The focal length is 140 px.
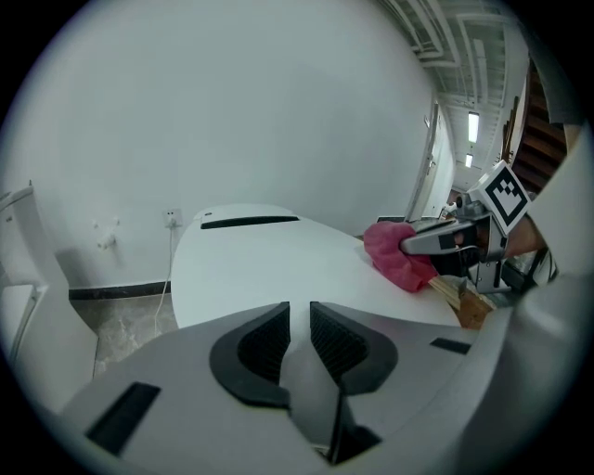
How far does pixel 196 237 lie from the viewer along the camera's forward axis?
0.244 metres

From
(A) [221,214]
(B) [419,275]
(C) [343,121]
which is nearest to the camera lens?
(B) [419,275]

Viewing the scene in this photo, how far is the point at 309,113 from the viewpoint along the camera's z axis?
0.555m

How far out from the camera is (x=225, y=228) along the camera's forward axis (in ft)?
0.986

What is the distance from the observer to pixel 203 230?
0.905ft

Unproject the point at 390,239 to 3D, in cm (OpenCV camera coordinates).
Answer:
(13.5, 0.4, 18.4)

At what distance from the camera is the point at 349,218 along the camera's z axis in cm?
105.4

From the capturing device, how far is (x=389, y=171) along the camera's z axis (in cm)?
106.3

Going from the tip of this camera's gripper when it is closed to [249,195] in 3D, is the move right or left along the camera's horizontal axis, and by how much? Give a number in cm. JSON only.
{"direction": "left", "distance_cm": 23.7}

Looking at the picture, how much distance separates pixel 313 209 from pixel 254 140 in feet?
1.611

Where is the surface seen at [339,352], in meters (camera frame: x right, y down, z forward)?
(0.026, 0.074, 0.073)

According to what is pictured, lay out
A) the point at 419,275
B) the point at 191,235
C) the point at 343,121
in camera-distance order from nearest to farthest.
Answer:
1. the point at 419,275
2. the point at 191,235
3. the point at 343,121

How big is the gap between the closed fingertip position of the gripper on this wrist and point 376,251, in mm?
147

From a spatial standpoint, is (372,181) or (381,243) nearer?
(381,243)

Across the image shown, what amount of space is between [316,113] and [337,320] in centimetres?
83.5

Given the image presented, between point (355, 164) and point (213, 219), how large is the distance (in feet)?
2.989

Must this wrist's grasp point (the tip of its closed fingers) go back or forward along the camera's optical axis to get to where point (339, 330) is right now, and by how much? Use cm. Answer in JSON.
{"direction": "back", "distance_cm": 3.4}

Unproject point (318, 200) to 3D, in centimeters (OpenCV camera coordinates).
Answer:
(12.5, -22.0, 83.1)

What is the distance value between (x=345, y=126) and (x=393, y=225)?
810 mm

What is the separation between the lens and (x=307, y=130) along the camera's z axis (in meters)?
0.595

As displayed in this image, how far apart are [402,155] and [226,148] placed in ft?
4.939

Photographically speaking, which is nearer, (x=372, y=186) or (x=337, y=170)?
(x=337, y=170)

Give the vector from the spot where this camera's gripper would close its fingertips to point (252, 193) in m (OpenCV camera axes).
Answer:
(-0.220, -0.257, 0.511)

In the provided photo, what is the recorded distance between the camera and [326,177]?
30.67 inches

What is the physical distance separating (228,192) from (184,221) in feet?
0.778

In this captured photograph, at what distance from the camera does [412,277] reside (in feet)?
0.549

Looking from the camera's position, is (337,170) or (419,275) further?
(337,170)
